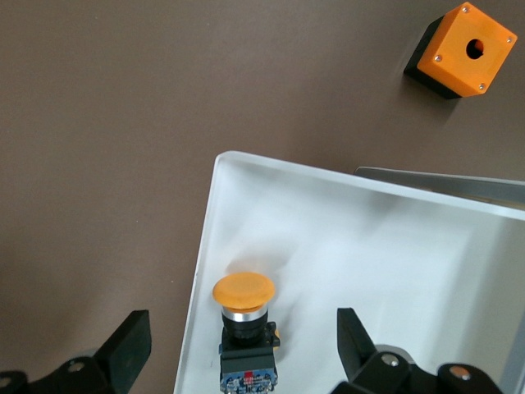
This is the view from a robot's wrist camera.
Distance and direction, both horizontal and vertical, from the gripper's aim to the drawer seen at 368,238?
Right: 3.3 in, then up: 1.0 in.
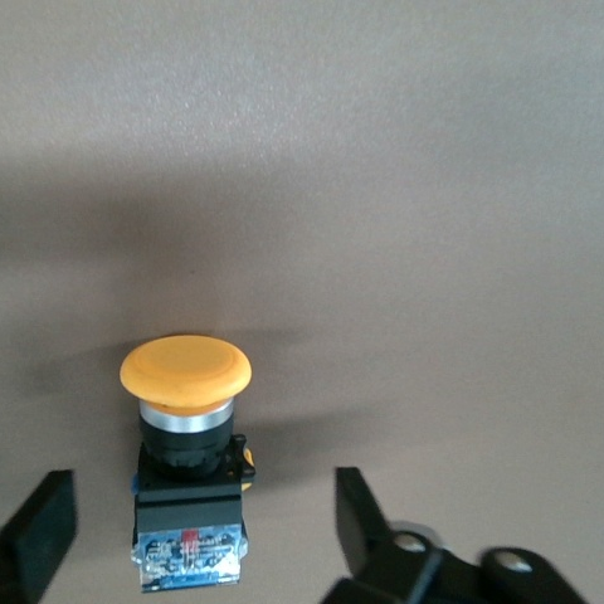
Distance and direction, both horizontal and vertical, from the gripper's aim to the button seen at 188,472?
Left: 0.2 in, then up: 0.5 in.
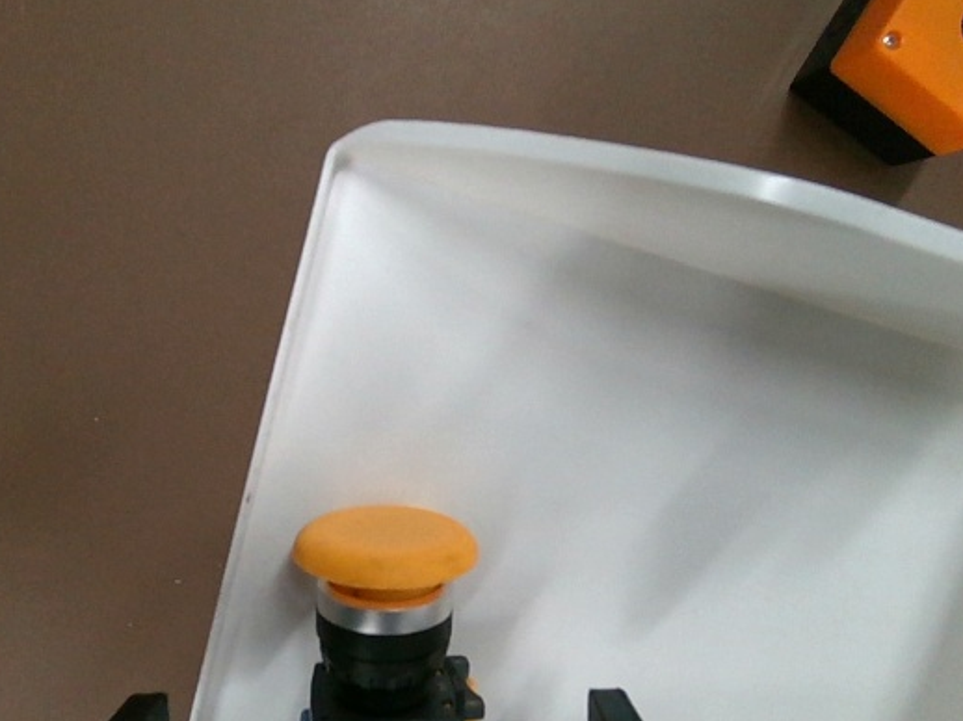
Distance and direction, both horizontal and vertical, from the gripper's aim to the button seen at 382,627?
Right: 0.1 in, then up: 1.0 in.
